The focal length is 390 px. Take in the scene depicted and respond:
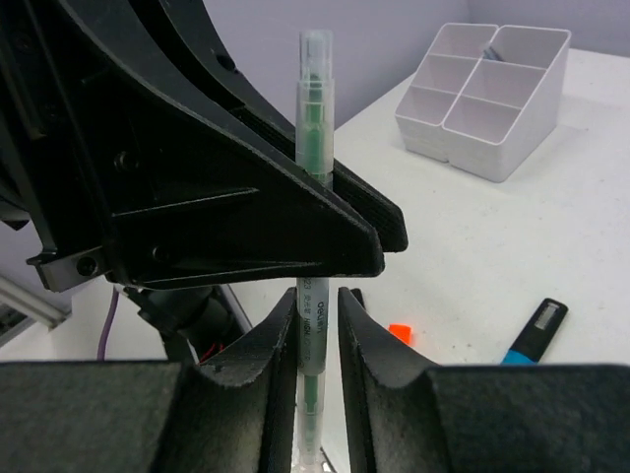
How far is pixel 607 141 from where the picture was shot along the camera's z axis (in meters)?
0.508

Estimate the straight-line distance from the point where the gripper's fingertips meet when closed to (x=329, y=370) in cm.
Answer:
32.8

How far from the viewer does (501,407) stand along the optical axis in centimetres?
3.2

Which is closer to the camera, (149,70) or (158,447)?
(158,447)

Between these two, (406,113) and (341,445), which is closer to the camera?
(341,445)

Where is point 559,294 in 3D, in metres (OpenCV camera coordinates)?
(0.252, 0.055, 0.408)

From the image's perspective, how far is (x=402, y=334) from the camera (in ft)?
1.410

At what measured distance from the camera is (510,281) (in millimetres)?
437

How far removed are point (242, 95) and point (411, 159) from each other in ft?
1.803

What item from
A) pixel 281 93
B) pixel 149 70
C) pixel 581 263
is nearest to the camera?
pixel 149 70

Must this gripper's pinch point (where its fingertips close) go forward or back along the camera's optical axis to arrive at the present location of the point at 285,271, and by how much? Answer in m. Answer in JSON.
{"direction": "back", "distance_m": 0.043}

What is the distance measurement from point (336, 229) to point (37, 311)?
0.780 meters

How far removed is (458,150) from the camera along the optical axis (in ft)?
1.787

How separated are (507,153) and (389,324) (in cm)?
26.7

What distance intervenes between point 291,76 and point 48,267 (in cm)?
67.8

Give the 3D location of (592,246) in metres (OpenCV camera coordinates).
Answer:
(0.300, 0.005, 0.427)

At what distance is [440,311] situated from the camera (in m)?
0.445

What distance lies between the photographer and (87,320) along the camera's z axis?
666 millimetres

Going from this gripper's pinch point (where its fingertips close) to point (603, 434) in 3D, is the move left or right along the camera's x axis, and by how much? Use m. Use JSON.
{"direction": "right", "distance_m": 0.024}

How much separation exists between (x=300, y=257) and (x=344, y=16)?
0.732 meters

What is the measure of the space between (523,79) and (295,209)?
20.58 inches

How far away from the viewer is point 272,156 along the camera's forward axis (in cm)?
9.8

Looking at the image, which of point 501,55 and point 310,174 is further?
point 501,55

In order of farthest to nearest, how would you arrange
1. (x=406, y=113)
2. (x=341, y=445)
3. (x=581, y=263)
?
(x=406, y=113), (x=581, y=263), (x=341, y=445)

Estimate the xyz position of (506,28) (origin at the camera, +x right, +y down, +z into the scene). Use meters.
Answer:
(0.249, -0.290, 0.518)

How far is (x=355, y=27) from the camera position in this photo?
725 millimetres

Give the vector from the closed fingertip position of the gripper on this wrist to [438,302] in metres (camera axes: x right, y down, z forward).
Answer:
(0.137, 0.052, 0.305)
